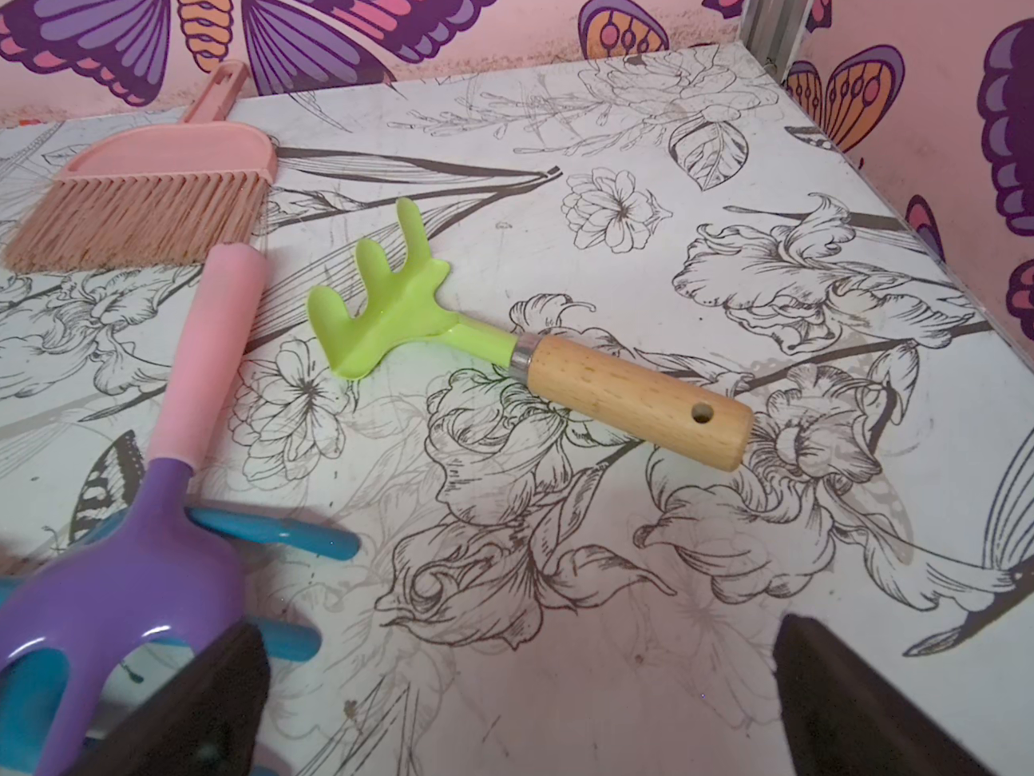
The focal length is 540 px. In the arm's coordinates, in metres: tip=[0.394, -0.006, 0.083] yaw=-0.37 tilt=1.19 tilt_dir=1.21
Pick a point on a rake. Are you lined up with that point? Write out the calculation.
Rake: pixel (513, 349)
Spot straight below the gripper: (528, 729)
Error right in the image ≈ -0.005 m
Error up in the image ≈ 0.115 m
Image right, in the arm's axes = (cos(yaw), sin(yaw)) = (cos(-0.37), sin(-0.37)) = (0.932, -0.362)
Image up, in the arm's axes = (-sin(yaw), cos(yaw)) = (0.362, 0.932)
Move = error right × image right + error up × image up = -0.005 × (0.932, -0.362) + 0.115 × (0.362, 0.932) = (0.037, 0.109) m
Goal = tip + move = (0.394, -0.006) + (0.037, 0.109) = (0.431, 0.103) m
Distance to move = √(0.037² + 0.109²) = 0.115 m
Lined up (within 0.02 m)? 0.115 ≥ 0.02, so no
